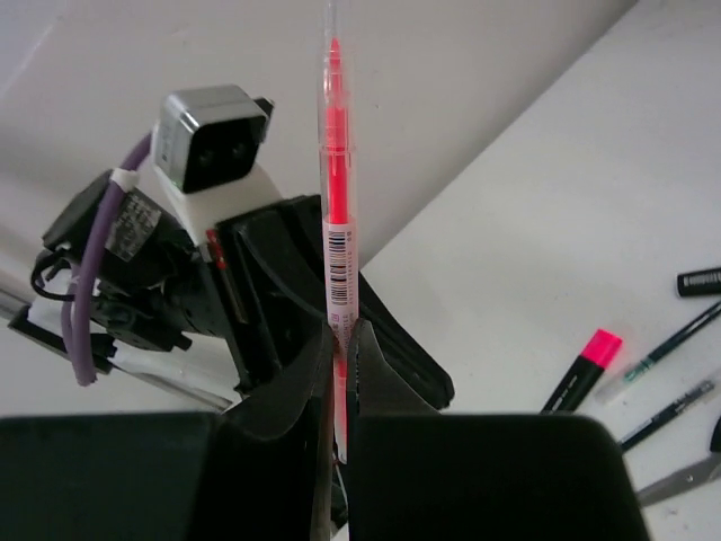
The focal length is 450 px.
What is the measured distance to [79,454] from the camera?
0.03 meters

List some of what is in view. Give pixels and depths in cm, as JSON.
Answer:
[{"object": "highlighter", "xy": [580, 372], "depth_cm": 41.4}, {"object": "pencil", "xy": [338, 225], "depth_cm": 12.7}]

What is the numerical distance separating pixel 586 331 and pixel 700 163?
0.715 ft

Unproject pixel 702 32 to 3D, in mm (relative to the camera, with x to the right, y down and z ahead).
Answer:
(434, -308, 564)

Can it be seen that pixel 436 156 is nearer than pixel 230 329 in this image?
No

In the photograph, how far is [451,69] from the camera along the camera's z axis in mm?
700

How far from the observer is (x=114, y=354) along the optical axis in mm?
506

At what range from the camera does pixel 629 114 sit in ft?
1.87

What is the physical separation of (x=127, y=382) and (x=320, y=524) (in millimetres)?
878

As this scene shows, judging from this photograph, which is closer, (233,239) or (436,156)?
(233,239)

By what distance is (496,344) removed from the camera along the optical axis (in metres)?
0.51

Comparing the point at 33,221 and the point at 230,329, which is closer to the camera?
the point at 230,329

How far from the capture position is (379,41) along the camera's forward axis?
0.65 metres

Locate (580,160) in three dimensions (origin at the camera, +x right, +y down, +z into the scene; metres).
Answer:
(0.287, -0.149, 0.582)

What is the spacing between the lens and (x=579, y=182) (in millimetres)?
564

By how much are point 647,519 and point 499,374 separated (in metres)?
0.18

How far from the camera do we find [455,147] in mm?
765

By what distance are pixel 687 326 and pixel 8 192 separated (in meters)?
0.83
